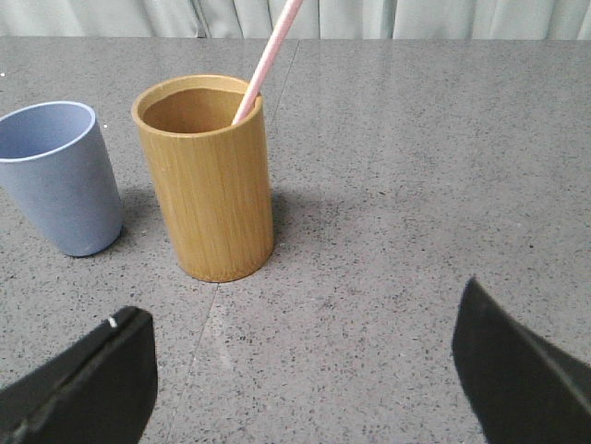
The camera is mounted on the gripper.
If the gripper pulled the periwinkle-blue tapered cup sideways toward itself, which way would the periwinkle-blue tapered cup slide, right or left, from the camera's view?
right
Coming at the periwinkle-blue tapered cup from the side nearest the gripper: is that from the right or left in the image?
right
